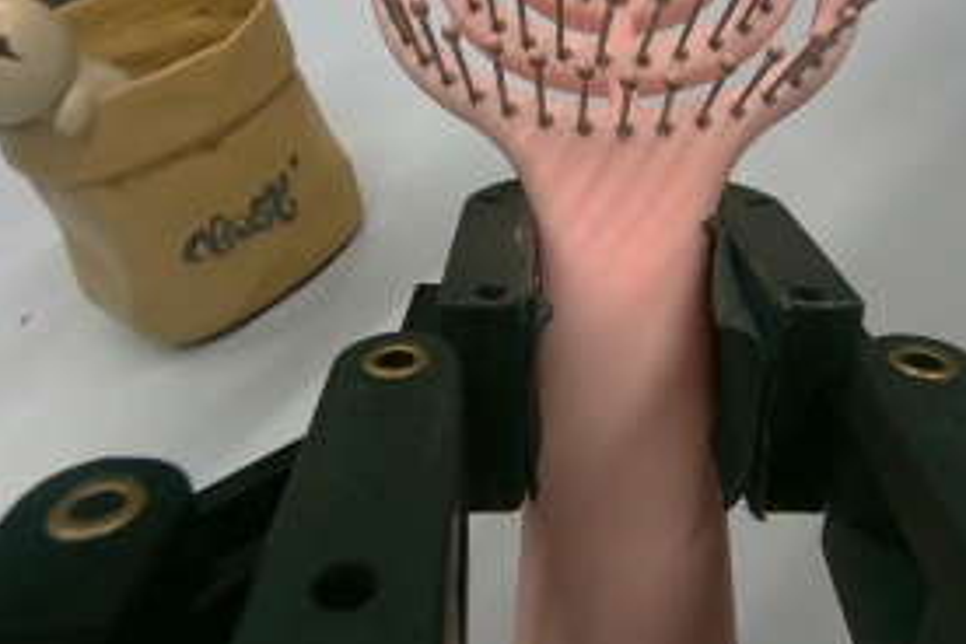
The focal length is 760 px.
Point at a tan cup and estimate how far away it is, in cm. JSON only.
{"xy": [197, 194], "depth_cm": 19.1}
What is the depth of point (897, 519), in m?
0.065
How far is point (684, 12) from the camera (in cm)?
10.5
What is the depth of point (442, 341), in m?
0.079
